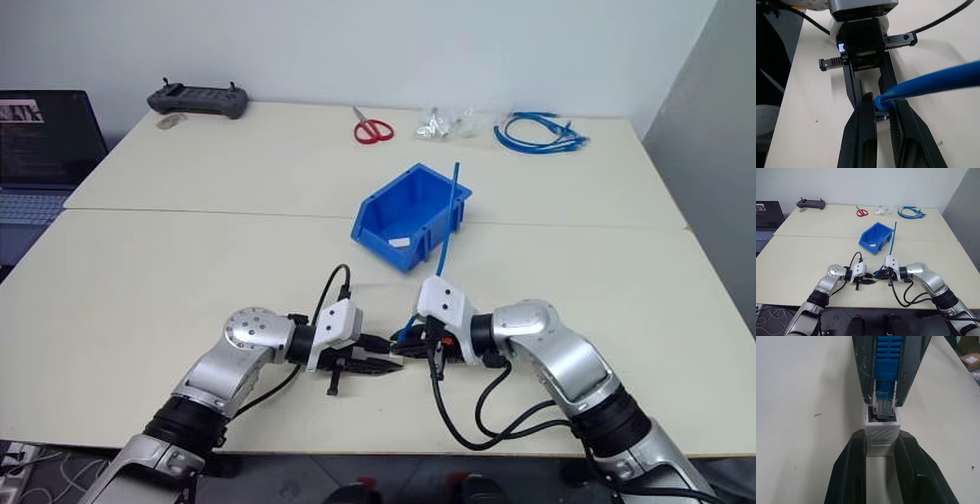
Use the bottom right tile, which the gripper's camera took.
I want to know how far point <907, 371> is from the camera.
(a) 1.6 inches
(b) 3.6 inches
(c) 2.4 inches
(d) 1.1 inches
(c)

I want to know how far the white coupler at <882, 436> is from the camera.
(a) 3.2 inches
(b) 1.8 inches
(a)

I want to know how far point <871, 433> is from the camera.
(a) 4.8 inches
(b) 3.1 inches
(b)

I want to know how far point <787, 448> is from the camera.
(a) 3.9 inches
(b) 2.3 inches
(a)

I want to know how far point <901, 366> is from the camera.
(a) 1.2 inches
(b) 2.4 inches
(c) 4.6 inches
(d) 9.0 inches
(b)

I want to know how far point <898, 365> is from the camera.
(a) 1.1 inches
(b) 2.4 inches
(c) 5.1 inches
(b)

